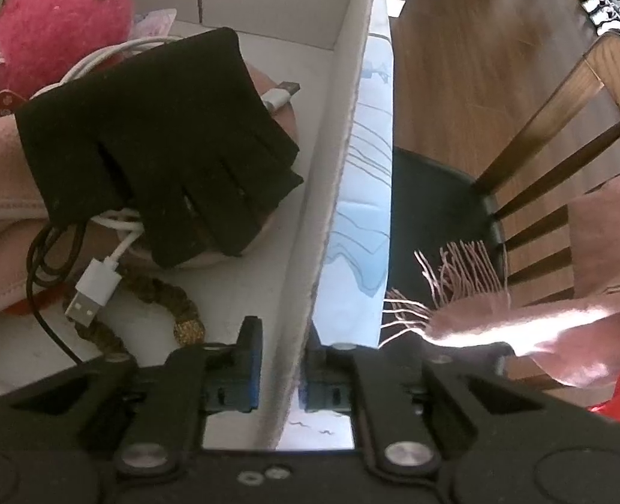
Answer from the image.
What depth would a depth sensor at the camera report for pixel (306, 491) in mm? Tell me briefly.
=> The depth of pixel (306, 491) is 52mm.
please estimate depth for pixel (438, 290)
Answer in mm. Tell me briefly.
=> Pixel (438, 290) lies at roughly 567mm from the camera.
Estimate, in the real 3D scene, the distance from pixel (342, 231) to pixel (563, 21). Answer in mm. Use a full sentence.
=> The actual distance between pixel (342, 231) and pixel (563, 21) is close to 2025mm.
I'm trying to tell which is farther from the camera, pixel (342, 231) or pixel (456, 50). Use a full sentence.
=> As for pixel (342, 231) and pixel (456, 50), the farther away is pixel (456, 50).
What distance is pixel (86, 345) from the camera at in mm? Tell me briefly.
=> The camera depth at pixel (86, 345) is 197mm.
